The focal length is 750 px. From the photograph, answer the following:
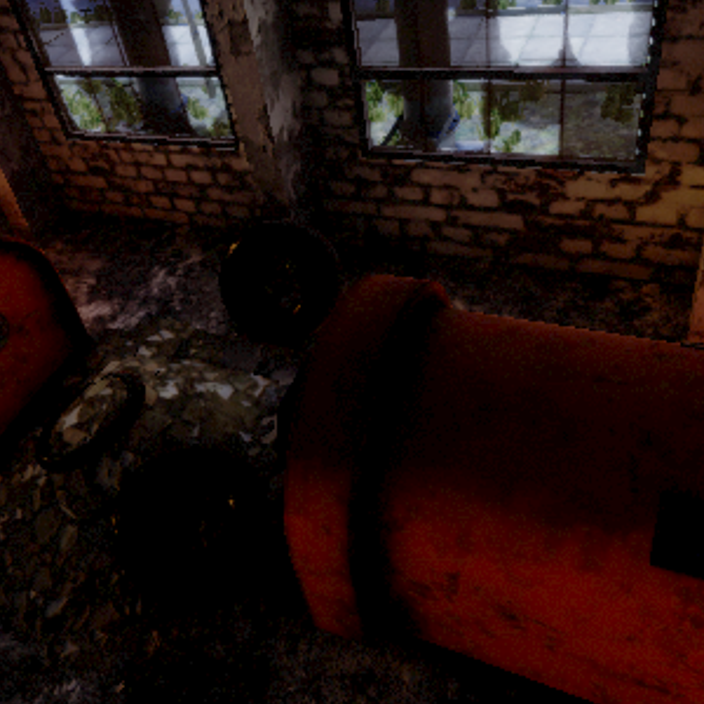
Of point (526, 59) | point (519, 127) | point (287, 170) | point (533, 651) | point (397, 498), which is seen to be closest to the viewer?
point (397, 498)

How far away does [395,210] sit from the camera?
8976 millimetres

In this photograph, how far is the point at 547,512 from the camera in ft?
15.3

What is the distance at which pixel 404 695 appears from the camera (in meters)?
5.83

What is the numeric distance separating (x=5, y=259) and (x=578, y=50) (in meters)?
10.5

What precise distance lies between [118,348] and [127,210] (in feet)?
9.17

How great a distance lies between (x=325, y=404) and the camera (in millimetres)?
4970

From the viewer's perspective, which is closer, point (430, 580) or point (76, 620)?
point (430, 580)

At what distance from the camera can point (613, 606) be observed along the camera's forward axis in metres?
4.70

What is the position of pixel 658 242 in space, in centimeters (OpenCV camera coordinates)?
(304, -115, 814)

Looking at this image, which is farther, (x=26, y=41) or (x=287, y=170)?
(x=26, y=41)

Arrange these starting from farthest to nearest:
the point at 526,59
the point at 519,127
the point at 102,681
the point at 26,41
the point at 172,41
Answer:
the point at 172,41 > the point at 526,59 > the point at 519,127 > the point at 26,41 > the point at 102,681

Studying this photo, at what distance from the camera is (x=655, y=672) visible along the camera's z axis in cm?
498

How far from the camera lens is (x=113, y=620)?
6.42m

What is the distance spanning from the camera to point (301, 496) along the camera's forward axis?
505cm

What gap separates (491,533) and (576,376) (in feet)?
3.59

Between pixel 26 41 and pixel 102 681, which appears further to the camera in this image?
pixel 26 41

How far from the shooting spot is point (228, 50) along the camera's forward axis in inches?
284

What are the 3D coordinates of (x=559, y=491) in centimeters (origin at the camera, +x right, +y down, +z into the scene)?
(116, 79, 466)

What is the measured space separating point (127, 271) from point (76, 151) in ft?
6.54

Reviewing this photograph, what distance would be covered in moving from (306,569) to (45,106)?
7.66m

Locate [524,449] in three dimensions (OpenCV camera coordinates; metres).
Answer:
(0.99, 0.56, 4.75)

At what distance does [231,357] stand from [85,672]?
3601 millimetres
